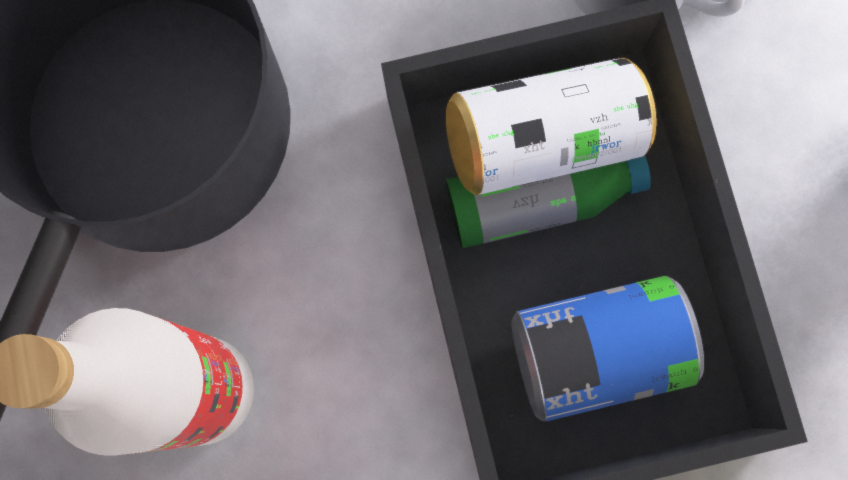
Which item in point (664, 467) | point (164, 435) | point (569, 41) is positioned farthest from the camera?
point (569, 41)

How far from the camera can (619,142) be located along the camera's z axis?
0.64 m

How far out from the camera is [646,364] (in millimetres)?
632

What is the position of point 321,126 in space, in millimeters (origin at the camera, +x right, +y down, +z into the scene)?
(-75, -83, 739)

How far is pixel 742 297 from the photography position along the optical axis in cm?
64.7

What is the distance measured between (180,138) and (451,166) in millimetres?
198

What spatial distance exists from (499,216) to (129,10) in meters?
0.32

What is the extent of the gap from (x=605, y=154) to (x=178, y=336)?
28.5 centimetres

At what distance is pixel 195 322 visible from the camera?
716 millimetres

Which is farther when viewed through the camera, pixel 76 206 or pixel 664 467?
pixel 76 206

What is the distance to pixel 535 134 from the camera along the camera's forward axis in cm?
61.8

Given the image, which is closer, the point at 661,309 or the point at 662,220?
the point at 661,309

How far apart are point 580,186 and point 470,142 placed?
100 millimetres

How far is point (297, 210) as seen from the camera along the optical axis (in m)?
0.73

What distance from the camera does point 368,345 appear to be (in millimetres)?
711

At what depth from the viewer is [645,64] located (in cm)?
73.9

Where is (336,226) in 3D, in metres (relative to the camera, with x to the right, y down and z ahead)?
(-0.063, -0.010, 0.726)

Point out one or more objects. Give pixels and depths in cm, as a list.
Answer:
- can (550, 125): 61.9 cm
